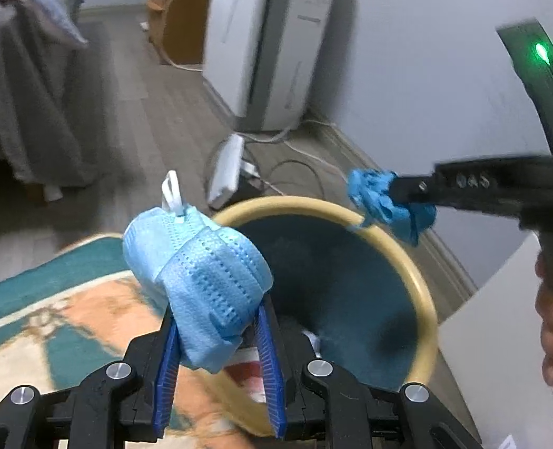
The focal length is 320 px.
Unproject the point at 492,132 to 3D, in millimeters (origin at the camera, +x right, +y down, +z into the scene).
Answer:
(455, -185, 542)

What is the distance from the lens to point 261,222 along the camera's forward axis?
0.353 metres

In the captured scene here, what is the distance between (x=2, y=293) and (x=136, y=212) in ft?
1.462

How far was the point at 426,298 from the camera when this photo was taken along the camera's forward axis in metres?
0.312

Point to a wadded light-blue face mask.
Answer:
(200, 281)

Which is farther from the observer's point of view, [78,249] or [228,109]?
[228,109]

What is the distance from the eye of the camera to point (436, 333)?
0.928 feet

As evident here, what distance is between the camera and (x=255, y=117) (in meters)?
0.951

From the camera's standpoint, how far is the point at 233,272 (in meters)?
0.112

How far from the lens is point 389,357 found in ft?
1.048

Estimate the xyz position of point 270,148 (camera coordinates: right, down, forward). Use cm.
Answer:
(-1.3, -22.6, 94.4)

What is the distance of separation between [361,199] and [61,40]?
0.605m

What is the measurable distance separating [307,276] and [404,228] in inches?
8.77

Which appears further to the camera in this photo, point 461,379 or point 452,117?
point 452,117

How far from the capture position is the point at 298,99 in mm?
972

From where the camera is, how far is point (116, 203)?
0.643m

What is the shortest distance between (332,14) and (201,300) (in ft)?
3.350

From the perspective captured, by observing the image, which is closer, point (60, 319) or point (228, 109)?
point (60, 319)
